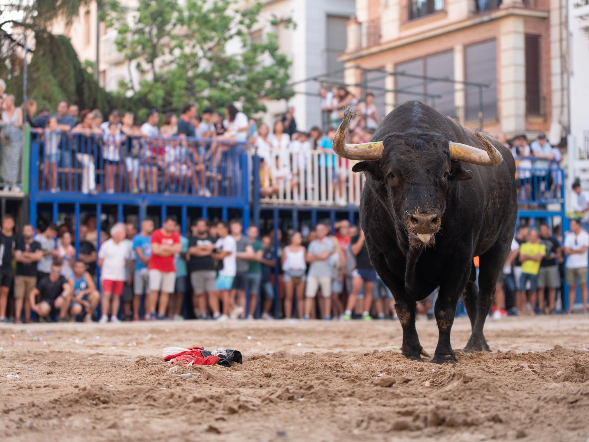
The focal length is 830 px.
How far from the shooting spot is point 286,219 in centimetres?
1953

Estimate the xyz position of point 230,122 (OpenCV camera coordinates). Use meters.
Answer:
(-1.34, -2.06, 17.31)

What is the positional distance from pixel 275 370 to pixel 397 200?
164 cm

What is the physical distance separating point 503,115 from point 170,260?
1615 centimetres

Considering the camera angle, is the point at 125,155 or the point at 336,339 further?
the point at 125,155

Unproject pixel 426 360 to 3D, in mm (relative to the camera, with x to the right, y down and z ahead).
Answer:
(1174, 1236, 7342)

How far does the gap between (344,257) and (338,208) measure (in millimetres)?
1746

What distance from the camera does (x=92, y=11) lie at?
41.5 m

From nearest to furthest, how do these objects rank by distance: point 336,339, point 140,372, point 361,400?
point 361,400 < point 140,372 < point 336,339

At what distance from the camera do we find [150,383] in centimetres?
566

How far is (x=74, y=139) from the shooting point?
1510cm

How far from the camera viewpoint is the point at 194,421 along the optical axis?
4431mm

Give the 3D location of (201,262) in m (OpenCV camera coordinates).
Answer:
(-1.76, 0.78, 15.61)

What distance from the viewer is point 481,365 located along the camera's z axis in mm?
6582

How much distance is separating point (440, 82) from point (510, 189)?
837 inches

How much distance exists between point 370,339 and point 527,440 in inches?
278

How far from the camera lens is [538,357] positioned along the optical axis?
730cm

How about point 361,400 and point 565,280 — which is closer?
point 361,400

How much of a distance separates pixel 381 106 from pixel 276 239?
49.3ft

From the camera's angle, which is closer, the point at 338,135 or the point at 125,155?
the point at 338,135

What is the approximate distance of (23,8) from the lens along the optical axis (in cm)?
1845

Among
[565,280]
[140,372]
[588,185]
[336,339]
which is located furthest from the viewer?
[588,185]

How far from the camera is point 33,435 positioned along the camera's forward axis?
419 centimetres
